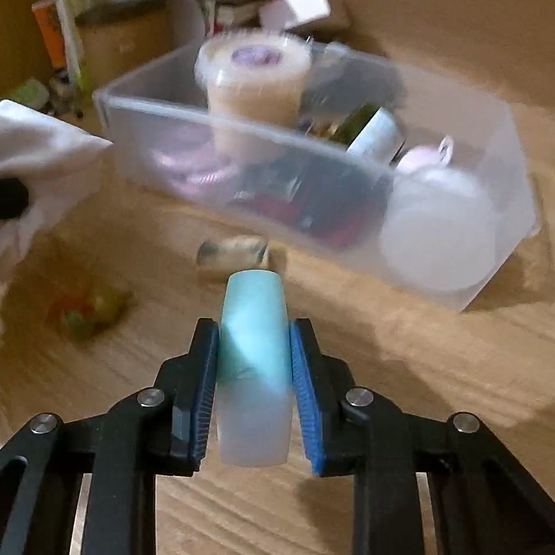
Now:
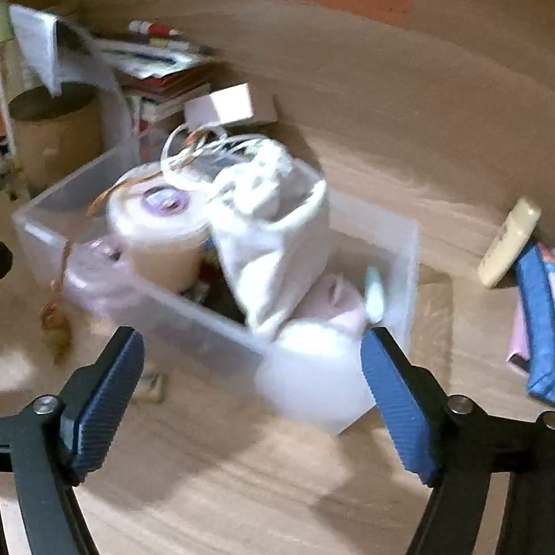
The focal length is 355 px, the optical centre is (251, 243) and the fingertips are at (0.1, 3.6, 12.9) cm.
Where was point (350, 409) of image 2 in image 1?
[476, 275]
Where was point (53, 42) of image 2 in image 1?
out of view
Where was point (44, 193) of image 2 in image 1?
[124, 77]
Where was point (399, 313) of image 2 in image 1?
[505, 182]
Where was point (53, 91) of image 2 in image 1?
out of view
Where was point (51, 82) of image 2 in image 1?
out of view
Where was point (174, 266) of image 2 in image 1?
[272, 114]
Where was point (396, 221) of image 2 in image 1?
[488, 100]
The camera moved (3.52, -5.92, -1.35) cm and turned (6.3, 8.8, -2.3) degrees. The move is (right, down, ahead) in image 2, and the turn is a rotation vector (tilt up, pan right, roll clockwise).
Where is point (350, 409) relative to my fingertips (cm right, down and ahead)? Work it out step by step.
Match in image 1: (476, 275)
Lens distortion: too large to triangulate
Estimated depth ≈ 17.0 cm
Right of the camera ≈ 5.3 cm
Down from the camera ≈ 8.9 cm
From the fingertips = (right, down, depth) − fingertips = (5.3, 8.9, 17.0) − (0.1, 3.6, 12.9) = (5.2, 5.3, 4.1) cm
Would closing now pinch that exact spot? no
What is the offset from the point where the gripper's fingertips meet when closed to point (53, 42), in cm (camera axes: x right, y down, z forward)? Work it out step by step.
Match in image 1: out of view, so can't triangulate
Estimated depth ≈ 20.6 cm
Right of the camera ≈ -15.0 cm
Down from the camera ≈ -15.2 cm
From the fingertips = (right, down, depth) − fingertips = (-15.0, -15.2, 20.6) − (0.1, 3.6, 12.9) = (-15.1, -18.8, 7.7) cm
Would closing now pinch that exact spot? no
